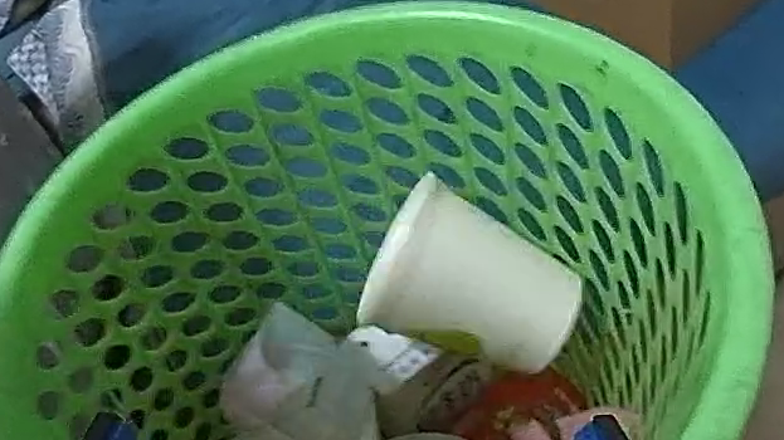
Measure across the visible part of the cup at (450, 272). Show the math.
True span ≈ 9.2 cm
Endpoints: (382, 242), (573, 326)
Apparent span = √((573 − 382)² + (326 − 242)²) = 209 px
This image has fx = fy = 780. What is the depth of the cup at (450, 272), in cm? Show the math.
Depth = focal length × true span ÷ apparent span = 780 × 9.2 ÷ 209 = 34.3 cm
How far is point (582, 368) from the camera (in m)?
0.39
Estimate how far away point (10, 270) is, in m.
0.28
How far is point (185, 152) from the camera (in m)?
0.34
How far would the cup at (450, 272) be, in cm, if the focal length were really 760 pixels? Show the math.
Depth = focal length × true span ÷ apparent span = 760 × 9.2 ÷ 209 = 33.5 cm
